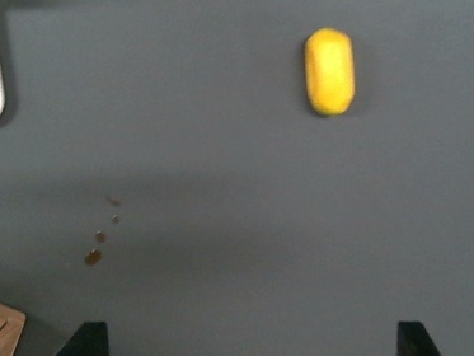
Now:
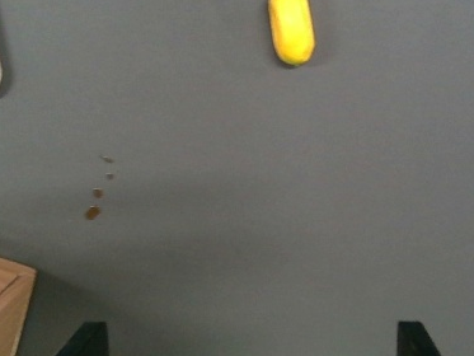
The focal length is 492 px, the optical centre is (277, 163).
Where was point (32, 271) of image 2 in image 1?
[21, 316]
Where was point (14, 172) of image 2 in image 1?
[10, 208]
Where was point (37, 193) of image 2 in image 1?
[34, 233]
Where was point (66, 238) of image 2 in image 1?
[62, 283]
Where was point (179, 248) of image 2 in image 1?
[186, 303]
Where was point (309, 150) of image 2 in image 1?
[337, 207]
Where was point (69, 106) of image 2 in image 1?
[76, 141]
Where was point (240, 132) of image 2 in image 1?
[263, 183]
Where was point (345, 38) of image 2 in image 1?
[386, 89]
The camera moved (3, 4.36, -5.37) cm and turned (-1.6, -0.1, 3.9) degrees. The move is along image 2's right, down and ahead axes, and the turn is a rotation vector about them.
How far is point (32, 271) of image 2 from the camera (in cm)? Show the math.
Same point in image 1: (21, 316)
Lens distortion: small
Without the rotation = (21, 316) rotated by (1.6, 0.1, -3.9) degrees = (35, 318)
Shift in y = 318 - 271 = 47 px
Pixels from centre = 318 - 163 = 155 px
Depth = (focal length · move down - pixels from centre · move ahead) / shift = (492 · 4.36 - 155 · (-5.37)) / 47 = (2145.12 - (-832.35)) / 47 = 2977.47 / 47 = 63.4 cm
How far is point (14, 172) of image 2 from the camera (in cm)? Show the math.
Same point in image 1: (10, 208)
Lens distortion: small
Without the rotation = (10, 208) rotated by (1.6, 0.1, -3.9) degrees = (15, 212)
Shift in y = 212 - 172 = 40 px
Pixels from centre = 212 - 163 = 49 px
Depth = (focal length · move down - pixels from centre · move ahead) / shift = (492 · 4.36 - 49 · (-5.37)) / 40 = (2145.12 - (-263.13)) / 40 = 2408.25 / 40 = 60.2 cm
